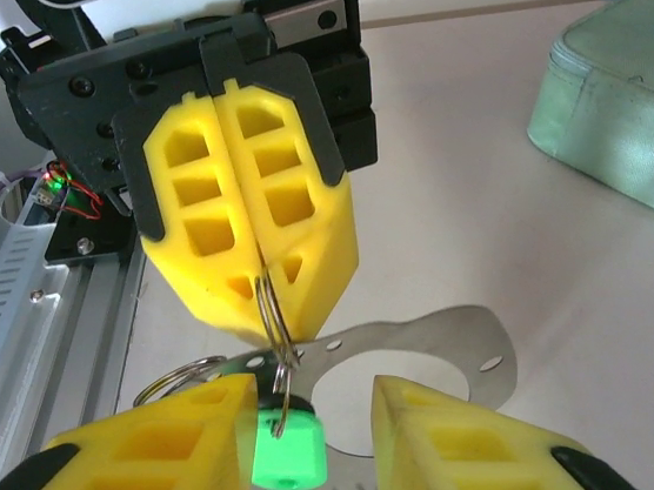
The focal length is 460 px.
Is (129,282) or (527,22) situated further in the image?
(527,22)

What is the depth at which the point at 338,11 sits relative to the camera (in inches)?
5.62

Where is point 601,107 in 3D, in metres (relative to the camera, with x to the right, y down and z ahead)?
(0.207, -0.104, 0.350)

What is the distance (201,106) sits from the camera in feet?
0.376

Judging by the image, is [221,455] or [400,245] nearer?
[221,455]

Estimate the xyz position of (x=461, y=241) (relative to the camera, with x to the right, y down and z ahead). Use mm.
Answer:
(102, -3, 355)

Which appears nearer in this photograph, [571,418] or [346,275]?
[346,275]

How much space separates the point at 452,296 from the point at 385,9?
49.1cm

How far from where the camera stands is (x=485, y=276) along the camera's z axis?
33.2 cm

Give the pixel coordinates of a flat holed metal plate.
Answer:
(453, 349)

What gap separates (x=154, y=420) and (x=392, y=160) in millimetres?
379

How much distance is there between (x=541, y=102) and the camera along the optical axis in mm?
398

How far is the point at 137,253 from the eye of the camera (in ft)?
1.208

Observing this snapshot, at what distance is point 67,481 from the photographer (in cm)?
5.6

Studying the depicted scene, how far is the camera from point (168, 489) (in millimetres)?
57

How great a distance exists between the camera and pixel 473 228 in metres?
0.363

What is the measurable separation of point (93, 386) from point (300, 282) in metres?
0.255

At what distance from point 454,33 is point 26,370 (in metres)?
0.580
